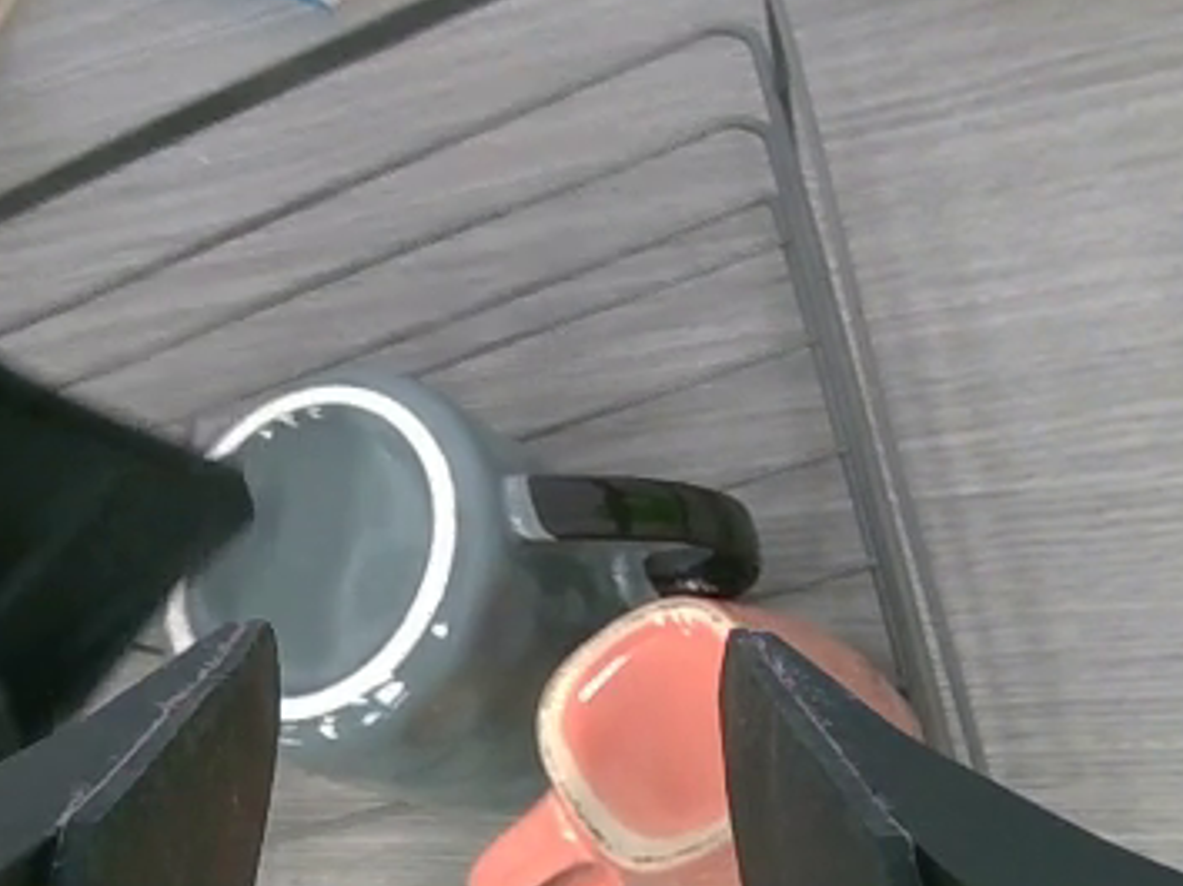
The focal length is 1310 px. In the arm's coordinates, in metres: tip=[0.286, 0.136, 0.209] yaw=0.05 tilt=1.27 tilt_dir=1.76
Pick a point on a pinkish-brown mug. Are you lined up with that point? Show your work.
Pinkish-brown mug: at (663, 777)
Where the gripper would land if lowered vertically: (709, 774)
Offset right in the image: about -0.008 m
Offset up in the image: about -0.001 m
Image right, in the arm's axes = (cos(yaw), sin(yaw)) = (cos(0.05), sin(0.05)) = (0.999, 0.050)
Image up, in the arm's axes = (-sin(yaw), cos(yaw)) = (-0.050, 0.999)
Move = offset right * image right + offset up * image up = -0.008 * (0.999, 0.050) + (-0.001) * (-0.050, 0.999) = (-0.008, -0.001) m
Target = tip + move = (0.286, 0.136) + (-0.008, -0.001) = (0.278, 0.135) m
Length of the move = sqrt((-0.008)^2 + (-0.001)^2) = 0.008 m
Lined up (within 0.02 m)? 0.008 < 0.02, so yes
